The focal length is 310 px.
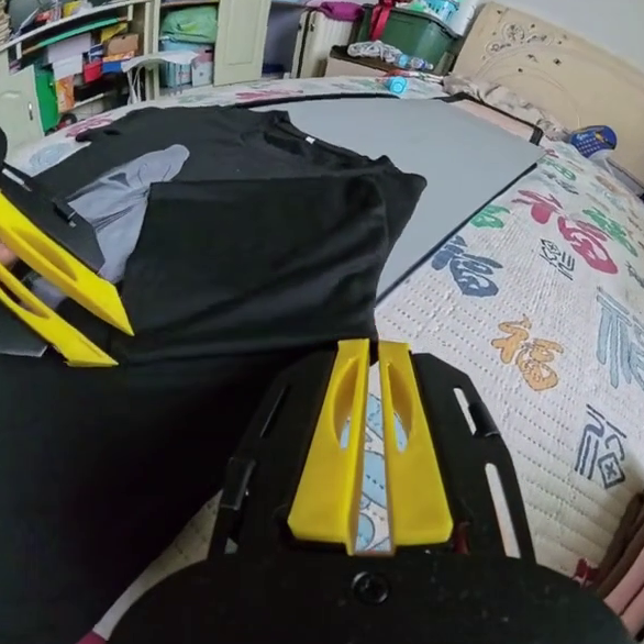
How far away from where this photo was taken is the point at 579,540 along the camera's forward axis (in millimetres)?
136

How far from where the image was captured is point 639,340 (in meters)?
0.28

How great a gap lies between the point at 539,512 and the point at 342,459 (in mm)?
191

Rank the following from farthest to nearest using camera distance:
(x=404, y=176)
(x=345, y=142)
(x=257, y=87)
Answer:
(x=257, y=87) → (x=345, y=142) → (x=404, y=176)

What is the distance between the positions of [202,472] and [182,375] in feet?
0.20

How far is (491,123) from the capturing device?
95.5 centimetres

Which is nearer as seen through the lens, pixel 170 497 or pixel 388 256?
pixel 170 497

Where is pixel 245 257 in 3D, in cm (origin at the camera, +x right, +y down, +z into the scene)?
(-6.4, -5.3, 25.3)

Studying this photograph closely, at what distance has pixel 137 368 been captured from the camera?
0.625 feet

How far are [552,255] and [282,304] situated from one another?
1.260 ft

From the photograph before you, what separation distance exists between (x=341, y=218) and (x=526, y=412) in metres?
0.24

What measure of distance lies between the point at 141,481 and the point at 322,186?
317 mm

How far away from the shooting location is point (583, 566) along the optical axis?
12.2 centimetres

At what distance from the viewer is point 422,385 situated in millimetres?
92

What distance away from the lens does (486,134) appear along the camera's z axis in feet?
2.52

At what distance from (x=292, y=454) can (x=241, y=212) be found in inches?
10.60

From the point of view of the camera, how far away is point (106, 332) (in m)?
0.20

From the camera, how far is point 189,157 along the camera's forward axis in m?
0.39

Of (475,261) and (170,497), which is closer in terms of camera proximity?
(170,497)

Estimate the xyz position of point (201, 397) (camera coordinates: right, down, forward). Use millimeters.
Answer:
(-77, 45, 186)

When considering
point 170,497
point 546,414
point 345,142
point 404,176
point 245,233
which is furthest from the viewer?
point 345,142

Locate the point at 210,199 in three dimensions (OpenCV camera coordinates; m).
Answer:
(-0.119, -0.127, 0.305)

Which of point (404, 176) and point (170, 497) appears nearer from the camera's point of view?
point (170, 497)
